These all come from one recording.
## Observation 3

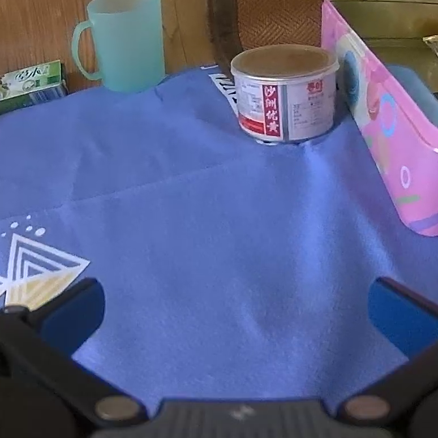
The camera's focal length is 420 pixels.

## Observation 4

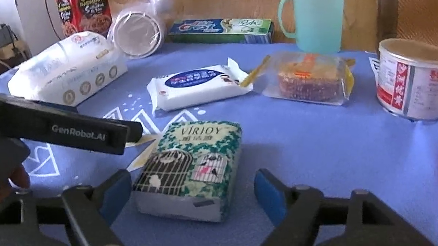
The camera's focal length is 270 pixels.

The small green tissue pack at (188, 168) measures 2.3 inches across.
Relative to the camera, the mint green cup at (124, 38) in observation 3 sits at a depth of 16.3 inches.
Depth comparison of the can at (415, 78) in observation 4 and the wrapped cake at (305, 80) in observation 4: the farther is the wrapped cake.
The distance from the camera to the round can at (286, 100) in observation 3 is 12.1 inches.
